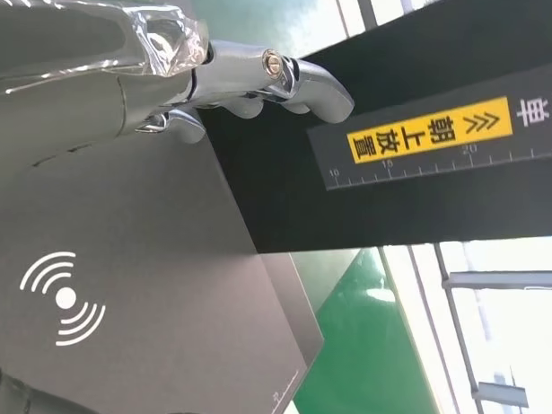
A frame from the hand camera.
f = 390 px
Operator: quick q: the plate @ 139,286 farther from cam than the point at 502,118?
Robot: Yep.
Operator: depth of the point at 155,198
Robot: Approximately 24.0 cm.
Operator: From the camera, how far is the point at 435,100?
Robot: Approximately 19.4 cm.
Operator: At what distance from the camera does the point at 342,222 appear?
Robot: Approximately 25.7 cm.
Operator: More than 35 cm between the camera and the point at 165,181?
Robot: Nope.
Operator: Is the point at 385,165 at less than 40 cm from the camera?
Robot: Yep.
